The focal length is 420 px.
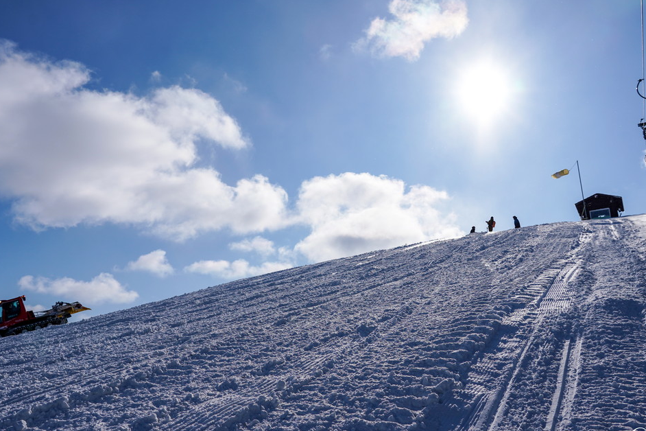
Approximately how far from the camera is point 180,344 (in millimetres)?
7268

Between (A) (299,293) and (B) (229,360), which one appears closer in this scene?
(B) (229,360)

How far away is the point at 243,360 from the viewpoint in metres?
6.01

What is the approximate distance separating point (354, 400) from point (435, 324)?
2.37 m

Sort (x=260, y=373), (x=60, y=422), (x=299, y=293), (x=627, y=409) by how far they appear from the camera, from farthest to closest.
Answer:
(x=299, y=293) → (x=260, y=373) → (x=60, y=422) → (x=627, y=409)

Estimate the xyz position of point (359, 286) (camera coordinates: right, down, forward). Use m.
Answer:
(0.89, 1.81, 10.77)

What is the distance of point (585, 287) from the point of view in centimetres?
700

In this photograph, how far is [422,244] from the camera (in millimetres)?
17800

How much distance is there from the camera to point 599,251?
10.2 metres

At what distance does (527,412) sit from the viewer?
12.2ft

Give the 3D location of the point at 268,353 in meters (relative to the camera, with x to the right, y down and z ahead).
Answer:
(-0.83, 2.04, 6.22)

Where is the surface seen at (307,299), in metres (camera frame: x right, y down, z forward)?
(-0.40, 2.02, 10.08)

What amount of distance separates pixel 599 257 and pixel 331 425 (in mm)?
8206

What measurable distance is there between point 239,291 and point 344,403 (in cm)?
936

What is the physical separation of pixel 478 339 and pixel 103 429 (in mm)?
4309

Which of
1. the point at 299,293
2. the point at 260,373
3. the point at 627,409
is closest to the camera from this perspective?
the point at 627,409

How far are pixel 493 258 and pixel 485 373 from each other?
7417 mm

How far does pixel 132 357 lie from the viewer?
6719 mm

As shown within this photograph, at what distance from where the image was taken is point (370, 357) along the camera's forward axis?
5386mm

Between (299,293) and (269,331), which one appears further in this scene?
(299,293)

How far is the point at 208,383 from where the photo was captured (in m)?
5.27

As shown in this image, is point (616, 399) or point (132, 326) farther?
point (132, 326)

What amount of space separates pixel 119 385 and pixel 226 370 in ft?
4.47
